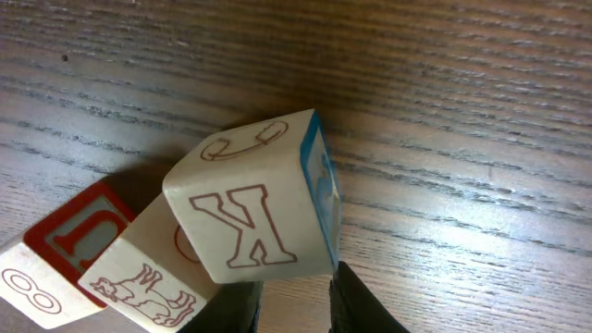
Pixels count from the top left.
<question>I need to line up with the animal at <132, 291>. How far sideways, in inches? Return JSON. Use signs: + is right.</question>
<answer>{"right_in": -1.7}</answer>
